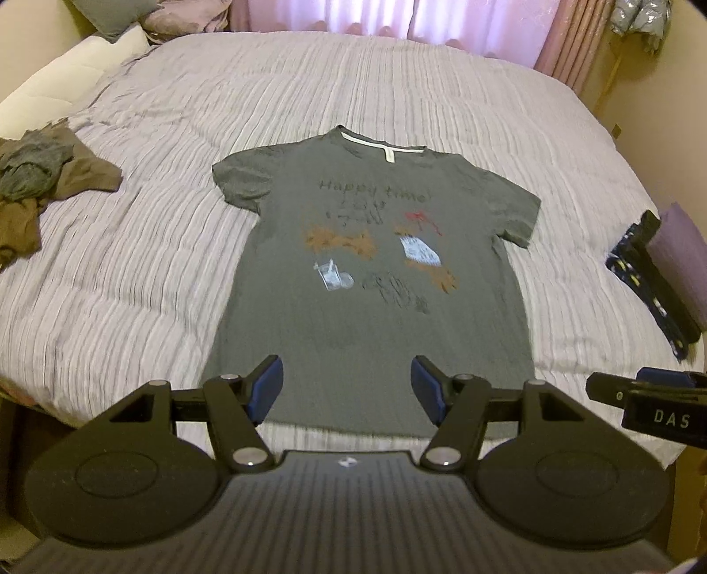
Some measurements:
(1) Distance of pixel column 331, row 115 from the lens?
Solution: approximately 72.1 cm
(2) Checking: how far is pixel column 338, row 266 from my camera right now?
Solution: approximately 49.7 cm
(3) Can you tell how far pixel column 96, row 126 is from the camera?
Solution: approximately 62.9 cm
(4) Pixel column 134, row 134 is how far from the camera?
Solution: approximately 63.2 cm
(5) How far off is pixel column 583, row 115 from whoever took this picture?
Solution: approximately 91.6 cm
